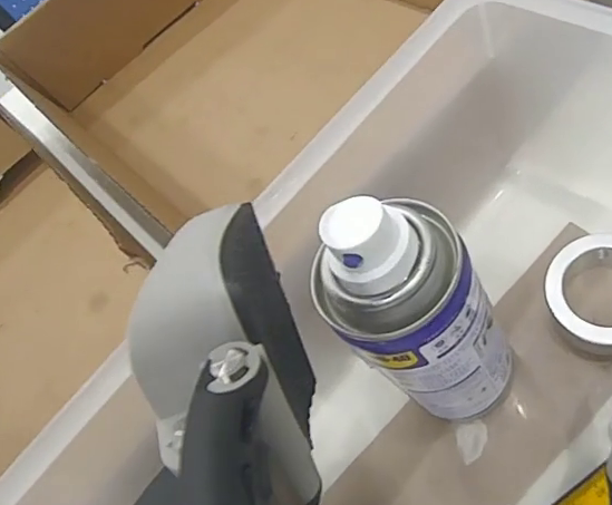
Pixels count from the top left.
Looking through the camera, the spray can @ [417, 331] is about 0.14 metres away.
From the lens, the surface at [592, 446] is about 0.18 metres away.
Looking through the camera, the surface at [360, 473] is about 0.22 metres away.
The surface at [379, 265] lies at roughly 0.13 metres from the camera.
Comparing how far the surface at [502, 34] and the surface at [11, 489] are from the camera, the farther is the surface at [502, 34].
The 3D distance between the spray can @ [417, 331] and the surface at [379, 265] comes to 0.02 metres.
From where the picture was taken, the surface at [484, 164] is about 0.24 metres away.
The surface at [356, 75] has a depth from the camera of 0.34 metres.
